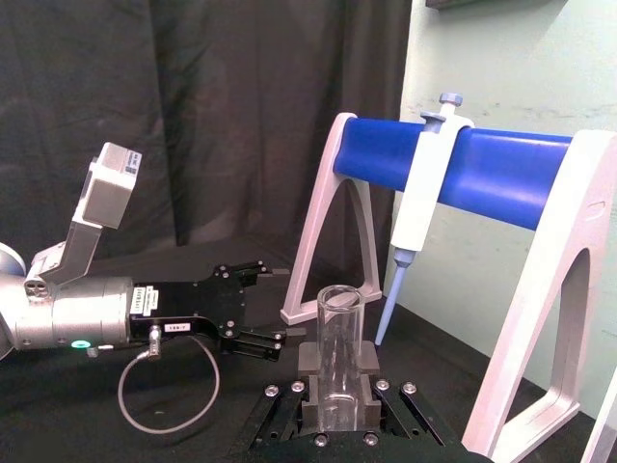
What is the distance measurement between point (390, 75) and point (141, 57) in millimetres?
489

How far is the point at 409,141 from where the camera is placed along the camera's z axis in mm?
382

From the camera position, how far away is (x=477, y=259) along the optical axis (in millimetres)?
797

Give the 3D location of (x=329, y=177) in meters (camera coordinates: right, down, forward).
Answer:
(0.027, -0.069, 0.486)

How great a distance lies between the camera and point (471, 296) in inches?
32.52

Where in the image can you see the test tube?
(338,339)

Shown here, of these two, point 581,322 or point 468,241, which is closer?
point 581,322

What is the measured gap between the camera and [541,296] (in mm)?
259

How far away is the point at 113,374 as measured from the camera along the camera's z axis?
1.351 ft

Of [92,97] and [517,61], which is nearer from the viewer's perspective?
[92,97]

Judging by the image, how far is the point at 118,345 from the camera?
1.051 ft

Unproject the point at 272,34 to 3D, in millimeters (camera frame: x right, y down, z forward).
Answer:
(-67, -376, 715)

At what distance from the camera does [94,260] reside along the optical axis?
0.706m

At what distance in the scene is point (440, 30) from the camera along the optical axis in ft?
2.493

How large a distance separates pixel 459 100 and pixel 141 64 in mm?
525

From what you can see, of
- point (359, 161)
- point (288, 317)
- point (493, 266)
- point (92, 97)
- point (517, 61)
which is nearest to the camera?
point (359, 161)

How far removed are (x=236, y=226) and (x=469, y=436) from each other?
632 millimetres

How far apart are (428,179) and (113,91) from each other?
53.9 cm
